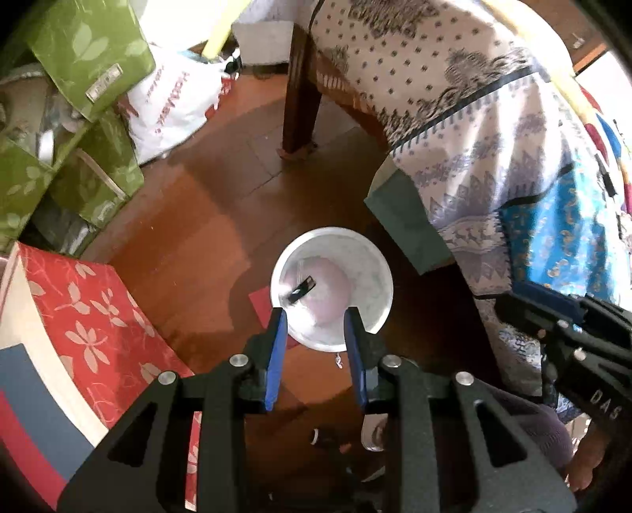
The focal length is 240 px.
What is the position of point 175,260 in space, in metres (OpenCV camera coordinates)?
(-0.327, 0.012, 0.500)

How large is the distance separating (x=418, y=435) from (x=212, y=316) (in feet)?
1.736

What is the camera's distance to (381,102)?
21.7 centimetres

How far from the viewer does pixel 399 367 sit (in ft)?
0.236

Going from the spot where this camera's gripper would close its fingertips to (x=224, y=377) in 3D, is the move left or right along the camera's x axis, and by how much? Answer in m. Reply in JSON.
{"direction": "left", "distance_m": 0.030}

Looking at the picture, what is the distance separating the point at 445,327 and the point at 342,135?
60.7 centimetres

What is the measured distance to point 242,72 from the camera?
614 millimetres

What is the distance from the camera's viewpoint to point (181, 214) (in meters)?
0.518

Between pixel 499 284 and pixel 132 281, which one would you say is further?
pixel 132 281

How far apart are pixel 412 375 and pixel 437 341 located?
24.00 inches

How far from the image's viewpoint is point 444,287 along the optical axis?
59.4cm

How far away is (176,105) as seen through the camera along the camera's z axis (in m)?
0.440

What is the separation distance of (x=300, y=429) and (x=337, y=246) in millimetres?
450

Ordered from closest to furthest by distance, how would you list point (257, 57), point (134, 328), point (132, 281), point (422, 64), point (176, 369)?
1. point (422, 64)
2. point (257, 57)
3. point (134, 328)
4. point (176, 369)
5. point (132, 281)

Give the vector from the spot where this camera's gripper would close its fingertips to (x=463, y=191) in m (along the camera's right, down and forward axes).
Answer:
(0.145, -0.097, 0.071)

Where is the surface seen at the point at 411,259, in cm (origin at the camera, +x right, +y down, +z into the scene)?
(23.7, 1.1, 57.2)

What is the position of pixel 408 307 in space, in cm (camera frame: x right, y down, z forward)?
(23.1, 13.3, 56.8)

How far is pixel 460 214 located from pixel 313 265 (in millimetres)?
332

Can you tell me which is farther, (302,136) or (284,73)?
(284,73)

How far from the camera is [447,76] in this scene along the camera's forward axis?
14.9 cm

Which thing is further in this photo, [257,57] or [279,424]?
[279,424]

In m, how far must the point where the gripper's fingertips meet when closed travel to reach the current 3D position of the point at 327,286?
0.374

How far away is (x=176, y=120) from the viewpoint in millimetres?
474

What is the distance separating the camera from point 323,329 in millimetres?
465

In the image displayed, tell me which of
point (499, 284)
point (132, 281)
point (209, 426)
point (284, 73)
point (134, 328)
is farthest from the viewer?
point (284, 73)

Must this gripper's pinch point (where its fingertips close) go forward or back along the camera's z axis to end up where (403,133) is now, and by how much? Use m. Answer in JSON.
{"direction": "forward", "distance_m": 0.081}

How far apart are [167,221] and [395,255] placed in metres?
0.572
